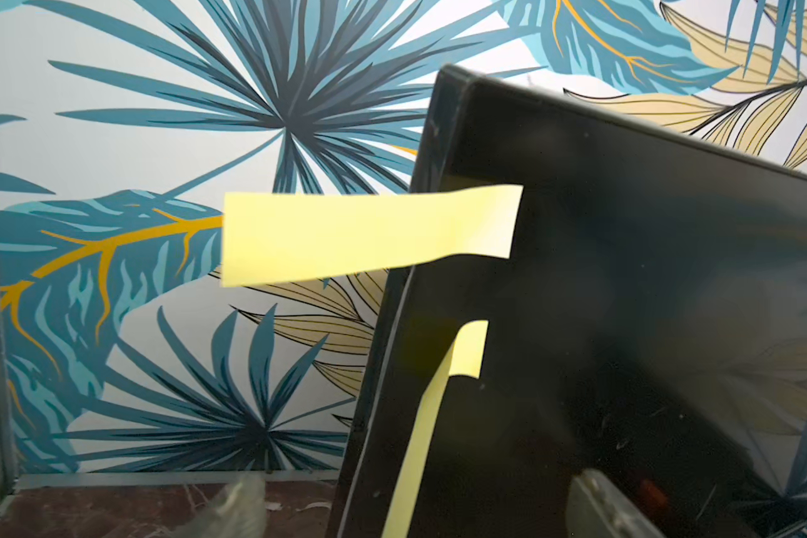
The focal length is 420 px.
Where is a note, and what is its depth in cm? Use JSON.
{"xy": [293, 238], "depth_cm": 8.1}
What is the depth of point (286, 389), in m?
0.595
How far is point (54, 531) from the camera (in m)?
0.476
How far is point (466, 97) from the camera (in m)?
0.097
